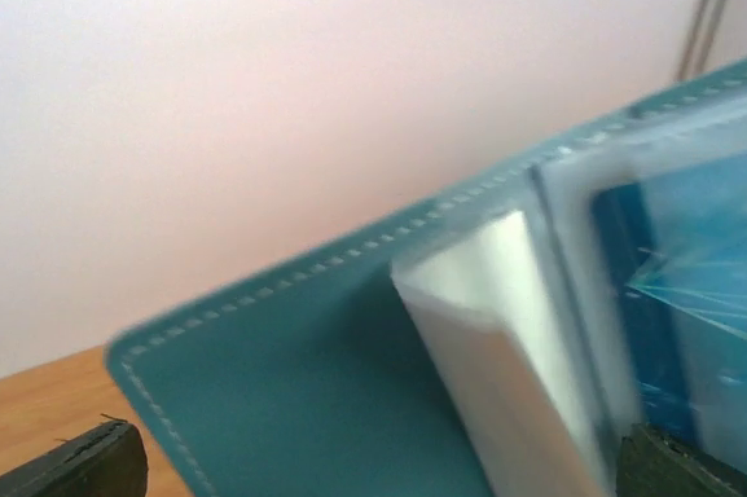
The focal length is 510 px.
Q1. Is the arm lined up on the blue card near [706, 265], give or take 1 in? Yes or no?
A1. No.

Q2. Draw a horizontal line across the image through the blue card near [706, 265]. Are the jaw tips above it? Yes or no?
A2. No.

